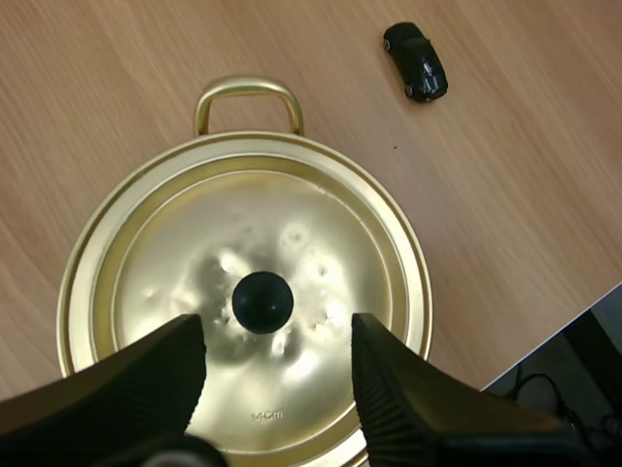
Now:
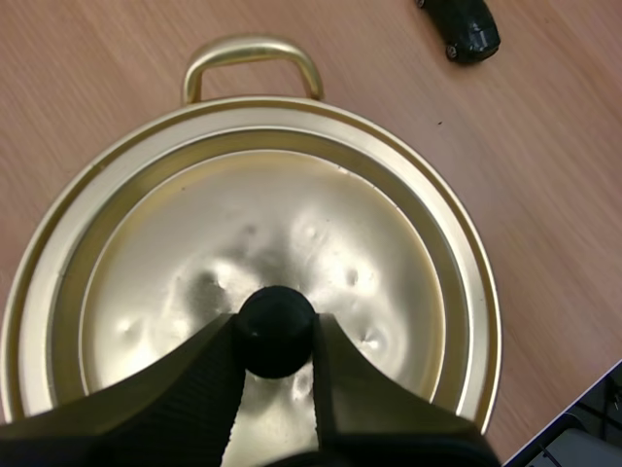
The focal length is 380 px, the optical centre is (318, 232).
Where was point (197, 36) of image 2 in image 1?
[199, 58]
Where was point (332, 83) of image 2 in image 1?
[310, 107]
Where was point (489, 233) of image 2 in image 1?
[428, 242]
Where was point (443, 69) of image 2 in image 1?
[402, 104]
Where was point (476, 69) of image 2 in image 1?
[429, 106]
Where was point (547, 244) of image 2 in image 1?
[476, 255]
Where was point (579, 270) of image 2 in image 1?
[501, 278]
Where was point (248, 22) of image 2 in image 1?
[242, 50]
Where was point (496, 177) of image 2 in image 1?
[438, 196]
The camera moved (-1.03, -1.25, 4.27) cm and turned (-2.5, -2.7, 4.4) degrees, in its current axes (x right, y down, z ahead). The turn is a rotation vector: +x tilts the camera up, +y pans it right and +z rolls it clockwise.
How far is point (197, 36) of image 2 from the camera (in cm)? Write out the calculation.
In image 1: (199, 58)
Lens distortion: small
Without the rotation = (199, 58) rotated by (2.5, 2.7, -4.4) degrees = (203, 49)
Disparity in y = 49 - 36 = 13 px
Pixels from centre = 49 - 232 = -183 px
Depth = (focal length * move down - pixels from centre * move ahead) / disparity = (380 * (-1.25) - (-183) * 4.27) / 13 = (-475 - (-781.41)) / 13 = 306.41 / 13 = 23.6 cm
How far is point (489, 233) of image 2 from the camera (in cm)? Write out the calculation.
In image 1: (428, 242)
Lens distortion: small
Without the rotation = (428, 242) rotated by (2.5, 2.7, -4.4) degrees = (448, 216)
Disparity in x = 448 - 489 = -41 px
Pixels from centre = 448 - 318 = 130 px
Depth = (focal length * move right - pixels from centre * move ahead) / disparity = (380 * (-1.03) - 130 * 4.27) / (-41) = (-391.4 - 555.1) / (-41) = -946.5 / (-41) = 23.1 cm
